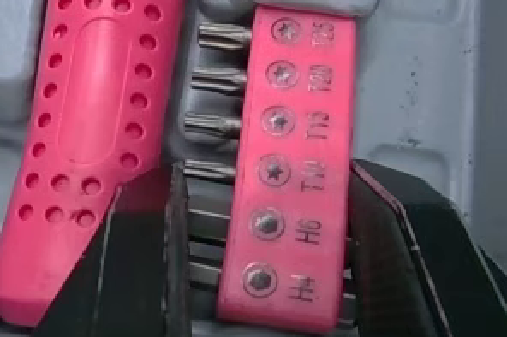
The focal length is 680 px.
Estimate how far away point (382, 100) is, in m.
0.12
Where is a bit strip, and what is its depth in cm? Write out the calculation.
Pixel: (295, 129)
Edges: (275, 327), (316, 12)
Size in pixels = √((316 - 275)² + (327 - 12)²) = 318 px
Real size ≈ 4.8 cm
Distance = focal length · real size / size in pixels = 680 · 4.8 / 318 = 10.3 cm
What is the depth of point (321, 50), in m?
0.10
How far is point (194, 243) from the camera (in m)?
0.10
